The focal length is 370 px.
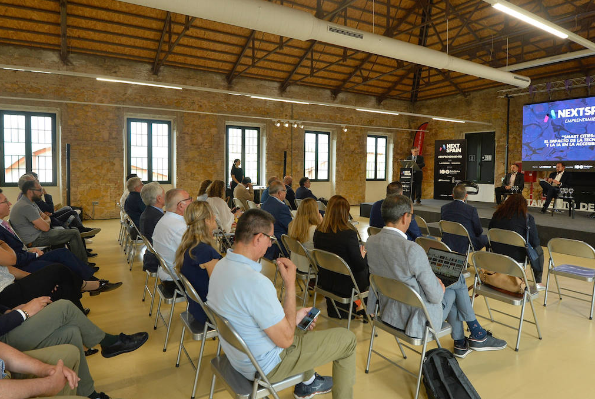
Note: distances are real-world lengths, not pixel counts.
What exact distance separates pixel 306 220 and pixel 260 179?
982cm

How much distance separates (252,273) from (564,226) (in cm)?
759

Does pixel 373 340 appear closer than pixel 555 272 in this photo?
Yes

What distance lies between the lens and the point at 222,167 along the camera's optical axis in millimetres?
12658

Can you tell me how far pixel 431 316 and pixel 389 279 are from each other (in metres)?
0.38

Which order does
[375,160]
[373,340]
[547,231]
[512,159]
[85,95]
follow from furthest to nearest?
1. [375,160]
2. [512,159]
3. [85,95]
4. [547,231]
5. [373,340]

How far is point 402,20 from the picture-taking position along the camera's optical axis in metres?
11.4

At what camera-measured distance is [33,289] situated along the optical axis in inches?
113

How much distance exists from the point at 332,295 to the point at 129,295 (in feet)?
8.84

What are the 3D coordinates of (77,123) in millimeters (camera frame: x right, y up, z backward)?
(-6284, 2169, -10256)

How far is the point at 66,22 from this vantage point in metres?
8.53

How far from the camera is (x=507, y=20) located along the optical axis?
32.8 ft

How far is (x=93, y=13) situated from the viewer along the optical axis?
28.2 ft

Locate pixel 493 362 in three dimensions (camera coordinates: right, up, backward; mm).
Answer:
(1601, -1328, -3086)

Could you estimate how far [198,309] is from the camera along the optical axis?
263 centimetres

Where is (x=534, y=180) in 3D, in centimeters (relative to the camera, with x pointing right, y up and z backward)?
(803, 66, -1264)

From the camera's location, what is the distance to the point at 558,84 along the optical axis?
12.3m

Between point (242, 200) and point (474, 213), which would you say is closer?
point (474, 213)

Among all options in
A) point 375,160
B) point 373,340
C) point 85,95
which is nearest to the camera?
point 373,340

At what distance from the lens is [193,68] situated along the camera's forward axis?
38.9 feet

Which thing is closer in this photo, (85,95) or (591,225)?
(591,225)

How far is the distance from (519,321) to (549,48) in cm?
1124

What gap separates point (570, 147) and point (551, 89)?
230cm
